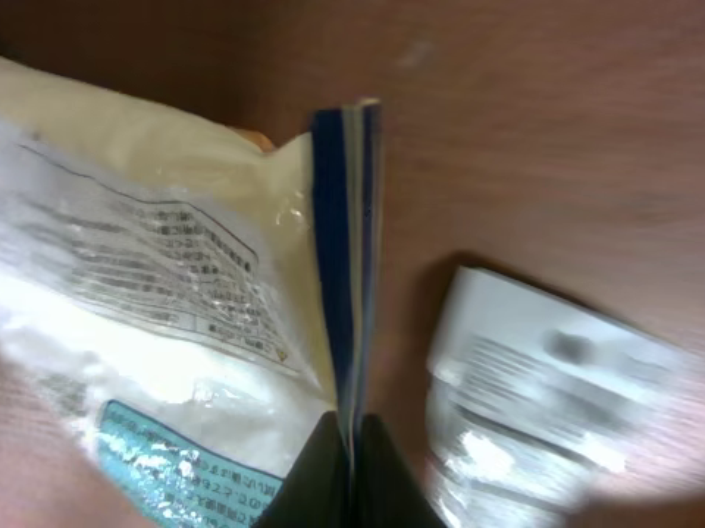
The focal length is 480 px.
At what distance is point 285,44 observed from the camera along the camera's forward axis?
0.527ft

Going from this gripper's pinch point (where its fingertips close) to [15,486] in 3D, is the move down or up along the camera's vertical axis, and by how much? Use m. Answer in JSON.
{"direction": "down", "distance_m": 0.093}

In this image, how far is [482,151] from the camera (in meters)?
0.157

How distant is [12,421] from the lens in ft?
0.827

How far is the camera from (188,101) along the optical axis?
0.175 m

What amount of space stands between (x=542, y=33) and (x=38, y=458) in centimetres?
31.0

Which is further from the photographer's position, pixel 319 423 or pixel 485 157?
pixel 485 157

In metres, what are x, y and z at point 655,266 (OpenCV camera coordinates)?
(0.100, 0.001, 0.156)

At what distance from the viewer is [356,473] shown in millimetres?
77

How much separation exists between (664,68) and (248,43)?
0.131 m

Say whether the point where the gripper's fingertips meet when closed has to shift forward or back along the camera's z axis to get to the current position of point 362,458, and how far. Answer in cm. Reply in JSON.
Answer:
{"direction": "back", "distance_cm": 2.1}

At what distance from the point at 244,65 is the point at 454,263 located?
102mm

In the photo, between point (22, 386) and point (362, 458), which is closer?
point (362, 458)

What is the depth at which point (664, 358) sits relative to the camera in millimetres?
164

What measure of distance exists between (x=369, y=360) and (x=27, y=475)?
0.715ft

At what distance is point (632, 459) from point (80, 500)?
10.80 inches

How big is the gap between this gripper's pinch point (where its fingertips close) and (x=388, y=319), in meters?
0.090

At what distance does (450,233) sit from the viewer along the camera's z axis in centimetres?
16.8

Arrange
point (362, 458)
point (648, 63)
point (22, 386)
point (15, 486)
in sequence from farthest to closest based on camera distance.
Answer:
1. point (15, 486)
2. point (22, 386)
3. point (648, 63)
4. point (362, 458)

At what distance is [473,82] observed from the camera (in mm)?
152

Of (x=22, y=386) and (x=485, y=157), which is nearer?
(x=485, y=157)

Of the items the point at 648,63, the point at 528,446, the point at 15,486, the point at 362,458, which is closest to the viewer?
the point at 362,458

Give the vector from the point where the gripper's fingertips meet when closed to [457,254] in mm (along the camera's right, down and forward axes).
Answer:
(38, -38, 75)

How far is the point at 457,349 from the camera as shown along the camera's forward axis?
16.1 centimetres

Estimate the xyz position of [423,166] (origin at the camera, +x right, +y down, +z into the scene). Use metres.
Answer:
(0.024, -0.033, 0.163)

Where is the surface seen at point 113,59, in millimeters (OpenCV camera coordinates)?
(-89, -77, 176)

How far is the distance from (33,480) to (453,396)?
24.9 cm
